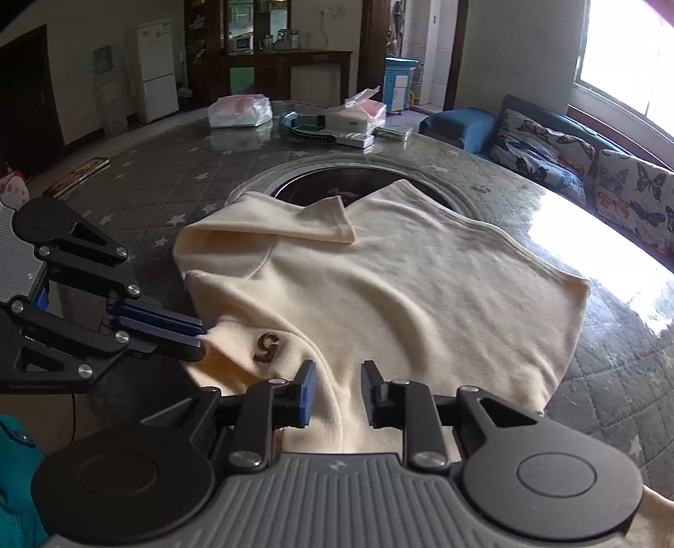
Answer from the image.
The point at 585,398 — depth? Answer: around 0.187 metres
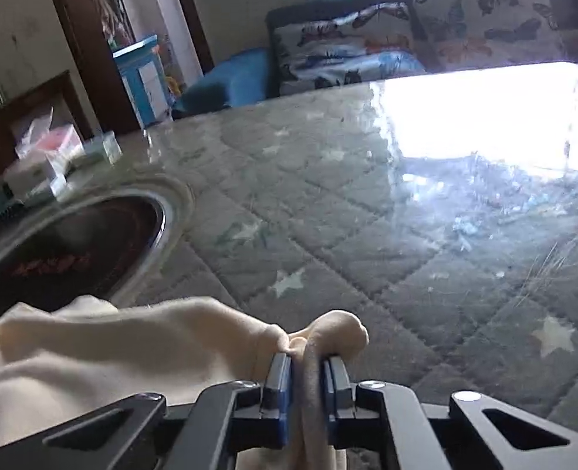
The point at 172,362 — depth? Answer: around 0.174 metres
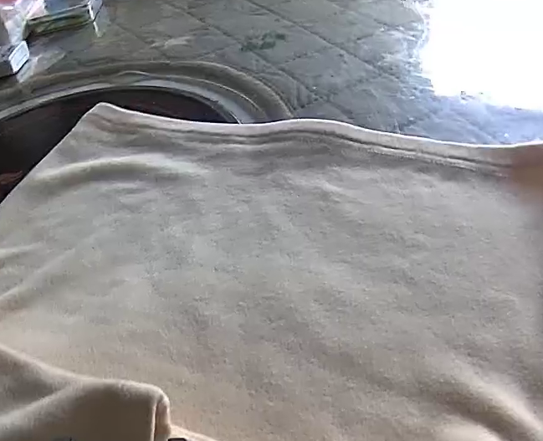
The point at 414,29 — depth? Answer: around 0.440 metres
